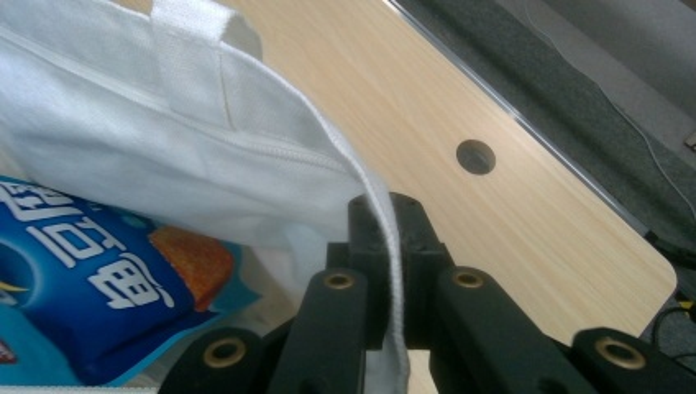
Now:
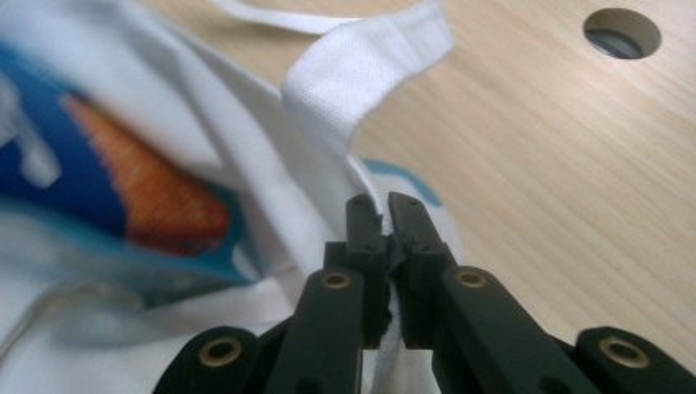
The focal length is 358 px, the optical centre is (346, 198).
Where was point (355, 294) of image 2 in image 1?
on the gripper
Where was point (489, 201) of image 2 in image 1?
hidden
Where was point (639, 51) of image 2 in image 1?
[483, 169]
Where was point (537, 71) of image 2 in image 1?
[427, 176]
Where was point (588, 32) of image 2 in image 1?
[459, 154]
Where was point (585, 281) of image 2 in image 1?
hidden
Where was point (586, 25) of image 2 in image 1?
[458, 149]
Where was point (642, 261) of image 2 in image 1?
hidden
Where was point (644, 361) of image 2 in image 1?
on the gripper
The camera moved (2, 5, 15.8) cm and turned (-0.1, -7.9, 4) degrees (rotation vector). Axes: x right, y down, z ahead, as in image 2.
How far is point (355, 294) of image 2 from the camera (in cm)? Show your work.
Match in image 1: it moves with the camera, so can't triangulate
Depth ≈ 6.8 cm
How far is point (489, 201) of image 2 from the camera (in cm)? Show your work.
Match in image 1: hidden, so can't triangulate
Depth ≈ 20.3 cm
